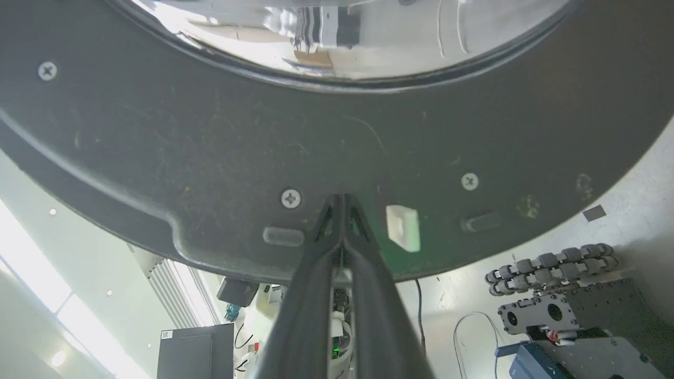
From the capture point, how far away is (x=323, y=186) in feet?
0.44

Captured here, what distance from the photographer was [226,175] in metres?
0.13

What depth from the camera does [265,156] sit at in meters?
0.14
